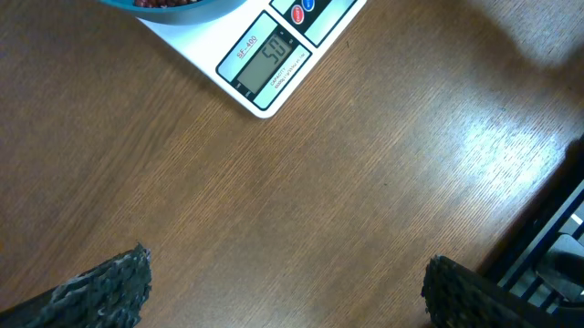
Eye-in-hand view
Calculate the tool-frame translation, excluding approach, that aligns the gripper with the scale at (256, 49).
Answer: To center the scale at (256, 49) on the tool axis, the gripper moves 3.1 centimeters to the left and 4.9 centimeters up.
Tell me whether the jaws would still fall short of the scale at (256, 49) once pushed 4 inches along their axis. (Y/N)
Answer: Y
